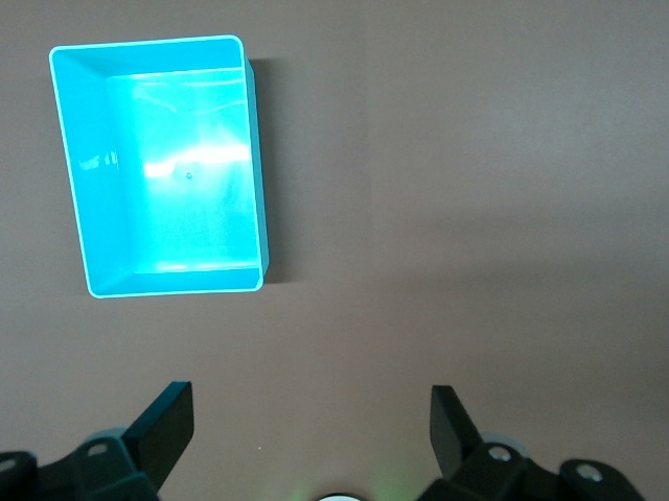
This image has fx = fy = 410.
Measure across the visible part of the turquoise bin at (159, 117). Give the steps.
True span ≈ 32.6 cm
Edges: (149, 41), (170, 294)
Span in pixels = √((170 - 149)² + (294 - 41)²) = 254 px
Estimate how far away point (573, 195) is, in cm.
61.5
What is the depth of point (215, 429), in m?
0.693
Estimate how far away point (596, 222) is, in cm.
62.2
